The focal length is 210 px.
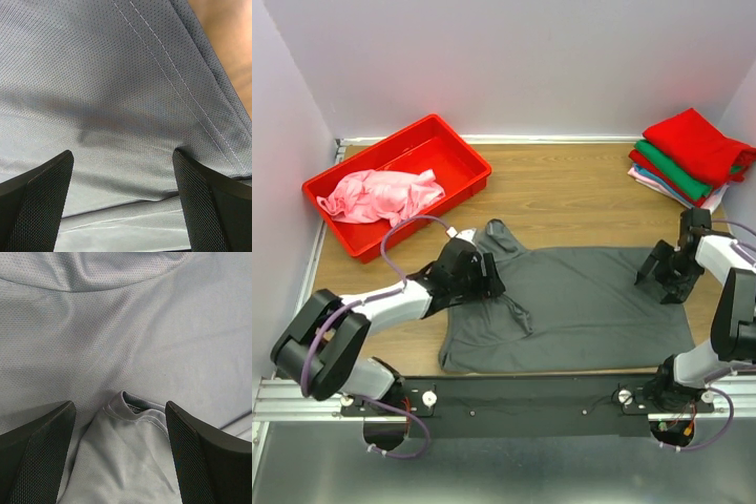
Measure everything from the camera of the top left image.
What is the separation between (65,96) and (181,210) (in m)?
0.149

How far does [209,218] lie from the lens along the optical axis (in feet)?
0.271

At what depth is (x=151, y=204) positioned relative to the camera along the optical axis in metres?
0.204

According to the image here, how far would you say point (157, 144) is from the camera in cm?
14.6

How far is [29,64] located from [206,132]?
0.116m

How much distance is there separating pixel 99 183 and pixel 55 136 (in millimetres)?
67

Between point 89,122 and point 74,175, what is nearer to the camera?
point 89,122

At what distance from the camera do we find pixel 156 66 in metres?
0.109

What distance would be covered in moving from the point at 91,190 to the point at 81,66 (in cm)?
13.7

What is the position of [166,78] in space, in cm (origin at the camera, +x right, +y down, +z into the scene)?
(2.2, -2.6, 11.3)

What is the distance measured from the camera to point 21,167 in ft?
0.674

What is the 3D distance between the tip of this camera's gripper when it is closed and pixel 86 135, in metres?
0.031

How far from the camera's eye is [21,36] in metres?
0.112

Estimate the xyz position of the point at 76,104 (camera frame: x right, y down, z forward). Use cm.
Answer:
(-3.2, -1.4, 13.5)

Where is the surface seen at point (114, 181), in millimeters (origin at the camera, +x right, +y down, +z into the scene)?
(-10, 51, 192)

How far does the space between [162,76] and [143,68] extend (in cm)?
1.1

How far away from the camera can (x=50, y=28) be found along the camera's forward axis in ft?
0.347

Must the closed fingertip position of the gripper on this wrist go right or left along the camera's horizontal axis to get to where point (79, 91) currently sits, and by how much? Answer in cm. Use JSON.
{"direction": "left", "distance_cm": 2.6}

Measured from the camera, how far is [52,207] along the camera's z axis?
0.111 meters

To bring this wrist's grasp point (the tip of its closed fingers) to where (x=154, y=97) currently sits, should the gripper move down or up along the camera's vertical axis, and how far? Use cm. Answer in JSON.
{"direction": "up", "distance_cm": 3.7}

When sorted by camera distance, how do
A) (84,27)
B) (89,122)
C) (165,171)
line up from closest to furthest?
(84,27) → (89,122) → (165,171)

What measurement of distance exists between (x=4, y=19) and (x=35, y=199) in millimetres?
91

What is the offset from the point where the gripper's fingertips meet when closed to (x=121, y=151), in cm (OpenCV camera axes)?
(0.0, -0.1, 1.1)

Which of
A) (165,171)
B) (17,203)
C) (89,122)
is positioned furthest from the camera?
(165,171)

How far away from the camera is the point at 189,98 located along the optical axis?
118 millimetres

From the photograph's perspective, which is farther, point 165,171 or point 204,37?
point 165,171

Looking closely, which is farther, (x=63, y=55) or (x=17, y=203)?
(x=63, y=55)
